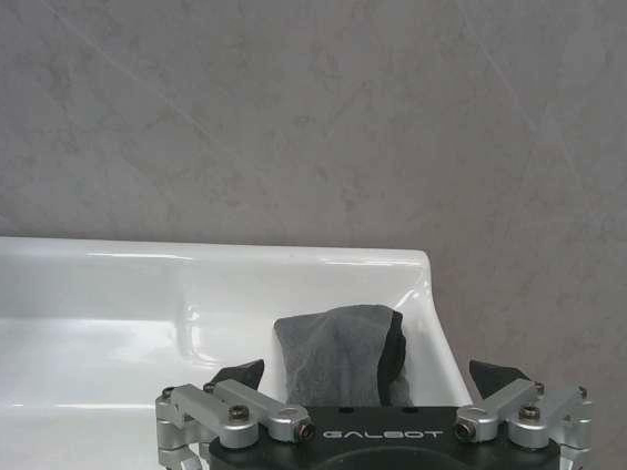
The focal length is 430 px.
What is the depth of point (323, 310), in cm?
37.8
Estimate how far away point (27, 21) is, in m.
0.28
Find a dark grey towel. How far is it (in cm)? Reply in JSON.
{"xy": [345, 351], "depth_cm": 28.8}
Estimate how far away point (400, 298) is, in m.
0.38
